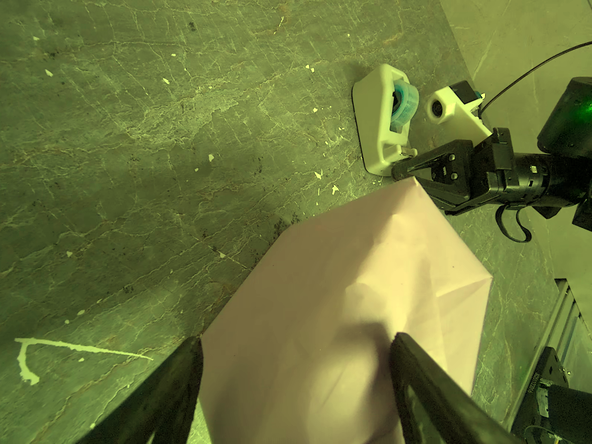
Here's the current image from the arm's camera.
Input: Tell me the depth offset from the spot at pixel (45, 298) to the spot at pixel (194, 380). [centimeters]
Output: -5.5 cm
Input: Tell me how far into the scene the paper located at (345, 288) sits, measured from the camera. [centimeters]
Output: 9.4 cm
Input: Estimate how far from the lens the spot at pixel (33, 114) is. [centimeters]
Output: 15.8 cm
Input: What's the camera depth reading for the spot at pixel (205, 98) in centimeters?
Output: 21.8 cm
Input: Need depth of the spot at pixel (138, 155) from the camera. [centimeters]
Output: 18.3 cm
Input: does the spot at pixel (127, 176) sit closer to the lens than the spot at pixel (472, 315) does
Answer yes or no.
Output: no
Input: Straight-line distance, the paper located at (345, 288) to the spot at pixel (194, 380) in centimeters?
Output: 6.3 cm
